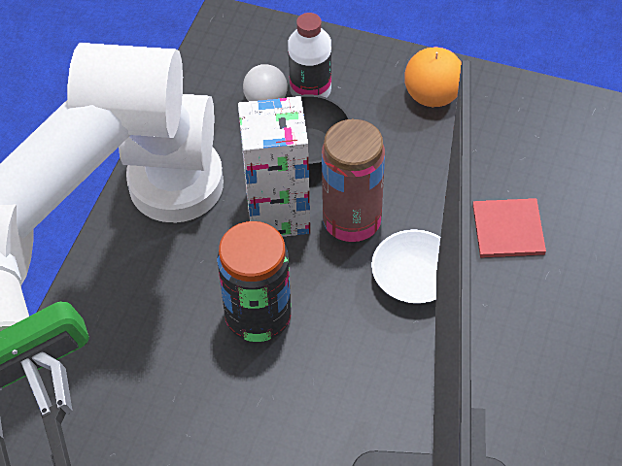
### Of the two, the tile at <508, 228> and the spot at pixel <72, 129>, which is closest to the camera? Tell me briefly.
The spot at pixel <72, 129>, I think.

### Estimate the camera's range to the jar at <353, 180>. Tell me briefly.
1.44 m from the camera.

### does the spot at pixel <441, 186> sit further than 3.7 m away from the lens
no

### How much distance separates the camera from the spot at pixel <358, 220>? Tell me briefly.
Roughly 1.50 m from the viewpoint.

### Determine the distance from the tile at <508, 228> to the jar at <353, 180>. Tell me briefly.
My estimate is 0.22 m.

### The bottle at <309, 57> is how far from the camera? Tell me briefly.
Looks like 1.60 m.

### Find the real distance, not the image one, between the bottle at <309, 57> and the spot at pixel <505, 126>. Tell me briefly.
I get 0.27 m.

